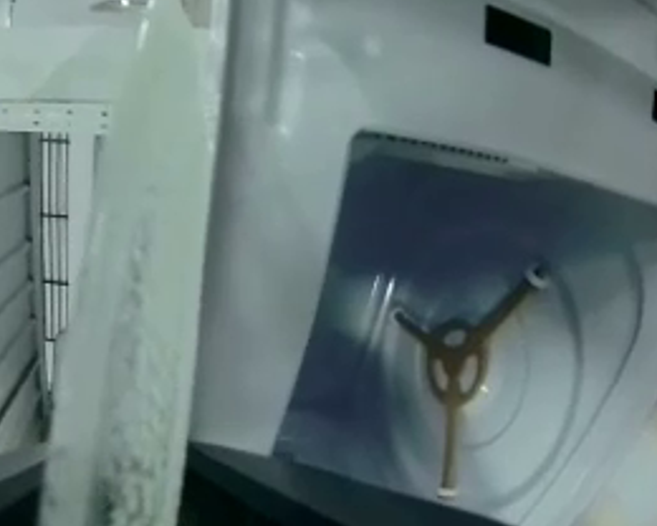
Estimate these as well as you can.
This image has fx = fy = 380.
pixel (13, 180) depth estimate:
0.838m
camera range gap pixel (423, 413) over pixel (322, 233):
0.230m
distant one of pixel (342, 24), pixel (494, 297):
Pixel (494, 297)
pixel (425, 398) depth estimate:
0.326m
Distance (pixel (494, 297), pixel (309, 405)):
0.241m
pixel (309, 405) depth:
0.433m
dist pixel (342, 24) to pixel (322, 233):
0.048m
